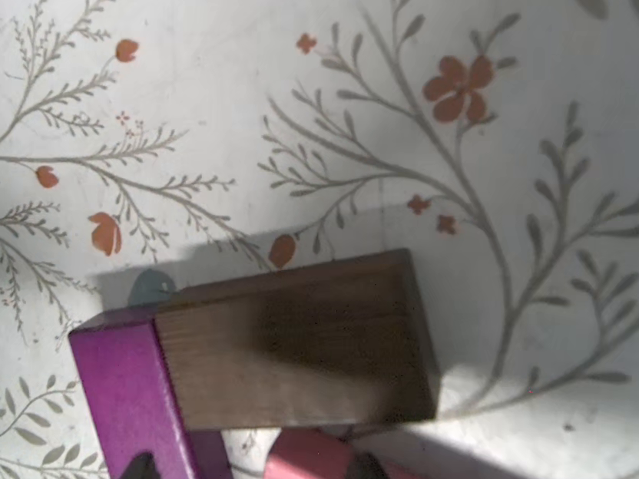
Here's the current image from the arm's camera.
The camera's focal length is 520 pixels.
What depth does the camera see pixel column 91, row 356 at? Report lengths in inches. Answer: 5.1in.
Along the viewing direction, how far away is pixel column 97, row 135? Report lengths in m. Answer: 0.131m.
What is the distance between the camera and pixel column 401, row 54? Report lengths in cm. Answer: 10.5cm.
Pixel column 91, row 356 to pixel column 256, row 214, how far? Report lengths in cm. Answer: 5.6cm.
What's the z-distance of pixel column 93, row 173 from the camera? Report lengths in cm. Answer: 13.5cm.
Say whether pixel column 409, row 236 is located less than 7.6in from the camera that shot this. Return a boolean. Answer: True
